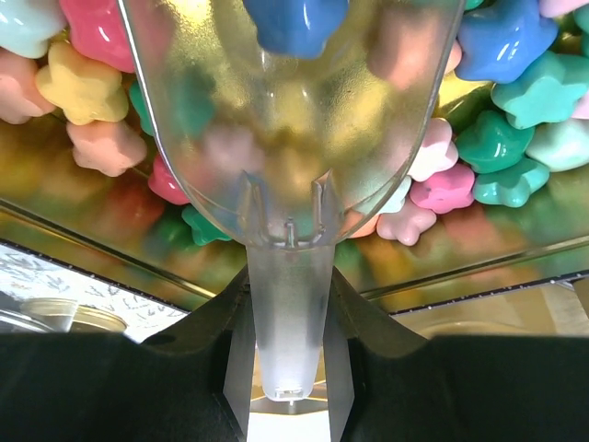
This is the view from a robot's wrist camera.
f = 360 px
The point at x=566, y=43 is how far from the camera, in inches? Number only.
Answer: 3.9
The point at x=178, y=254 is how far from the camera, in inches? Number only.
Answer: 5.6
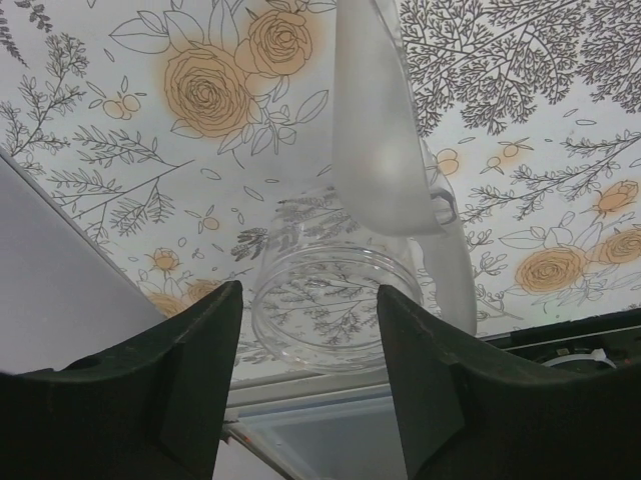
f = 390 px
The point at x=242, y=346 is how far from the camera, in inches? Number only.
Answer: 12.2
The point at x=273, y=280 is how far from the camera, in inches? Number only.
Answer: 10.1
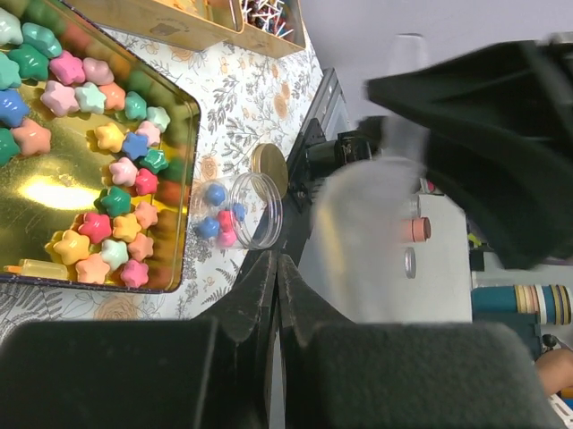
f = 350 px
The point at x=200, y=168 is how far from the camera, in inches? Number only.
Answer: 15.3
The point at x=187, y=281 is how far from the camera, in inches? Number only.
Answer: 14.0
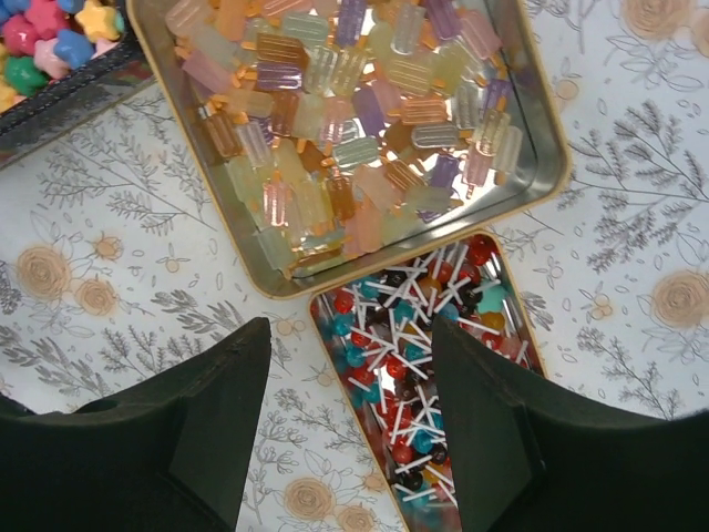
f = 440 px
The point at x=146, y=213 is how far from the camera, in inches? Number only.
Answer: 11.6
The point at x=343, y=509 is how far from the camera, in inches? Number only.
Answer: 13.3
